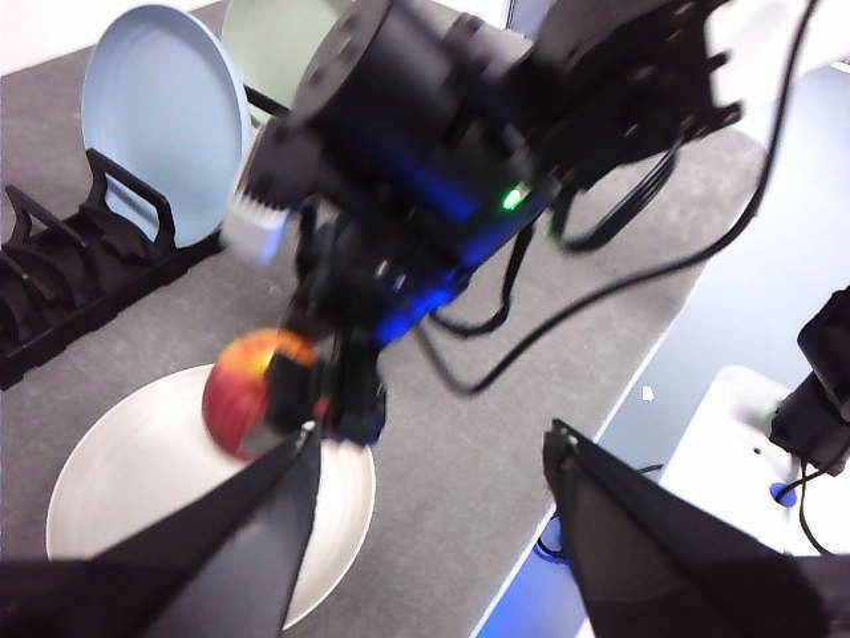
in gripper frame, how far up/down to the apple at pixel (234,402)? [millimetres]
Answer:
down by 57 mm
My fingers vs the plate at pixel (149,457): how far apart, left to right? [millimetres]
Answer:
left by 199 mm
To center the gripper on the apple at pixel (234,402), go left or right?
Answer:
left
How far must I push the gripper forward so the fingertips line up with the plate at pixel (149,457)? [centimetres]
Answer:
24.8 cm
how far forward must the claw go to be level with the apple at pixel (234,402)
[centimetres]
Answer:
12.5 cm
